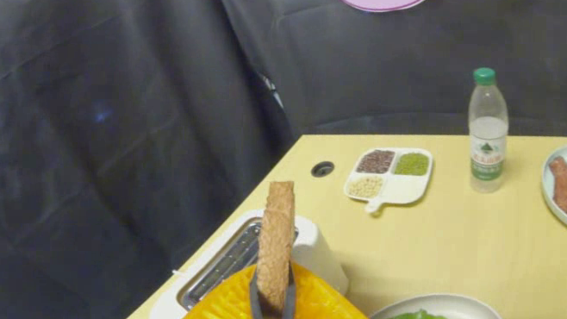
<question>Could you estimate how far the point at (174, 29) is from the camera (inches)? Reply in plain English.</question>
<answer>26.9 inches.</answer>
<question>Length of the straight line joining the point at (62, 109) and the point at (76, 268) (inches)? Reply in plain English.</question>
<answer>Roughly 19.1 inches in a straight line.</answer>
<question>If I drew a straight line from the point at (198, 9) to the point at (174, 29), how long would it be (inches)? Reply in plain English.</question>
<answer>approx 3.8 inches</answer>
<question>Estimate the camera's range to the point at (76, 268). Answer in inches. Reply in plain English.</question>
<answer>That's 22.1 inches.</answer>
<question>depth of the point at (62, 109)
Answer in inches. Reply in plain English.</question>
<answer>It's about 20.8 inches away.</answer>
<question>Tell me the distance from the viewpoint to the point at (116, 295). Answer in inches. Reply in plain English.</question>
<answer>25.0 inches or so.</answer>
